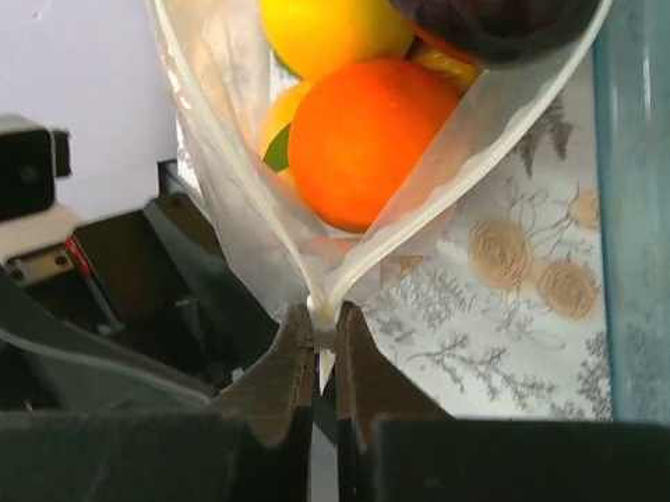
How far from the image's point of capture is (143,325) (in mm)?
219

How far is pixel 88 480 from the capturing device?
3.1 centimetres

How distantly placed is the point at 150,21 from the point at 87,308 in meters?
0.485

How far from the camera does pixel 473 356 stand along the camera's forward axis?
0.310m

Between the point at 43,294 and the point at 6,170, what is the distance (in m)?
0.059

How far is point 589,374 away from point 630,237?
6.8cm

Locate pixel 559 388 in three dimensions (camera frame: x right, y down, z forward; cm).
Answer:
(10.9, 6.7, 26.6)

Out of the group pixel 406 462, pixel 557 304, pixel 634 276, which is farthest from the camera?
pixel 557 304

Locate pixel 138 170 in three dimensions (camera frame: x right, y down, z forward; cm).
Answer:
(-24.4, -10.0, 67.9)

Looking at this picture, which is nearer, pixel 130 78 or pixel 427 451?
pixel 427 451

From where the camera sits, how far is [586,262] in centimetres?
24.1

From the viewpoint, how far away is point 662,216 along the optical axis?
0.211m

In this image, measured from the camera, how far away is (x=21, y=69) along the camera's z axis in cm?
55.9

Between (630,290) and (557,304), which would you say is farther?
(557,304)

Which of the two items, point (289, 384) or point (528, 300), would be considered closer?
point (289, 384)

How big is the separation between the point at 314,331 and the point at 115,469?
9.3 centimetres

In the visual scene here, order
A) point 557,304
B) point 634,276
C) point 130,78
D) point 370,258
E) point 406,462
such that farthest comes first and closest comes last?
1. point 130,78
2. point 557,304
3. point 634,276
4. point 370,258
5. point 406,462

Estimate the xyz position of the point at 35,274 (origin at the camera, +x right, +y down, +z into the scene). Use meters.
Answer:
(-0.120, 0.009, 0.218)

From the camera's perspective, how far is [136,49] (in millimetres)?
610

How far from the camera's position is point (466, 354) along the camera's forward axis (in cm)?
31.4

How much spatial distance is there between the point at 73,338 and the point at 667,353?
0.224 metres

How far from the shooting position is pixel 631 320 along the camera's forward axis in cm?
23.0

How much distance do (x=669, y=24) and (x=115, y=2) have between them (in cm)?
55.3
